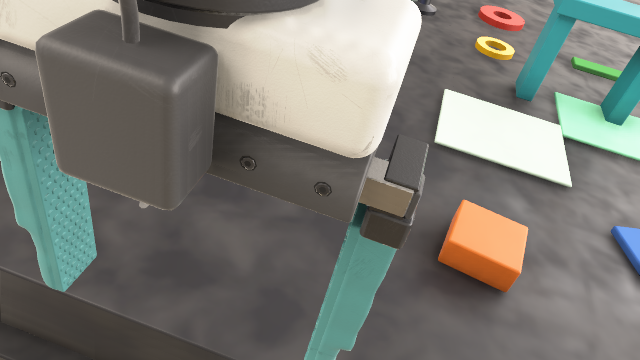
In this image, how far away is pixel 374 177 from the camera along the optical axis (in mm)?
133

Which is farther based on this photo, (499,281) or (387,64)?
(499,281)

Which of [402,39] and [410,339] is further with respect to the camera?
[410,339]

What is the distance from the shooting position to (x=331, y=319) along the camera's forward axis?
174mm

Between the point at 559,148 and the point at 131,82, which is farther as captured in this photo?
the point at 559,148

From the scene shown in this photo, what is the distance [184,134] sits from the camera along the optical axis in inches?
4.13

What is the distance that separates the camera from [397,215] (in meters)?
0.137

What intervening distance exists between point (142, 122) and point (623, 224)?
482 mm

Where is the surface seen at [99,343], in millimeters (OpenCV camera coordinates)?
(-144, 107, 319)

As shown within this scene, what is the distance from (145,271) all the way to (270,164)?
0.224m

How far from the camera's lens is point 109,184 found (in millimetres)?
115

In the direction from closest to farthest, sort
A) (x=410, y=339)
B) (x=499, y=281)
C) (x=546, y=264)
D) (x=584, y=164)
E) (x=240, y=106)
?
1. (x=240, y=106)
2. (x=410, y=339)
3. (x=499, y=281)
4. (x=546, y=264)
5. (x=584, y=164)

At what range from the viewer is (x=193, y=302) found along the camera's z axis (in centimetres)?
30.6

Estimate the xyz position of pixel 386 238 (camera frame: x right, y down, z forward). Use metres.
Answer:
(0.019, 0.017, 0.142)

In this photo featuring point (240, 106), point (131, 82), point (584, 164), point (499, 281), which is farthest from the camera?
point (584, 164)

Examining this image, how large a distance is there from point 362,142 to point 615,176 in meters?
0.506

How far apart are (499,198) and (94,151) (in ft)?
1.324

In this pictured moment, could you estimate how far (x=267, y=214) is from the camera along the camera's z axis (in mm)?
376

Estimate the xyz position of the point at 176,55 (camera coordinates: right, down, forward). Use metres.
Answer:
(-0.030, -0.026, 0.101)

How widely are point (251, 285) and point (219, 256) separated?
3.2 cm

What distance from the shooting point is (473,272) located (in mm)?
364

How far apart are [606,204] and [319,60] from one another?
46.8cm

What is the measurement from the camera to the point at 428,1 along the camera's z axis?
774 millimetres
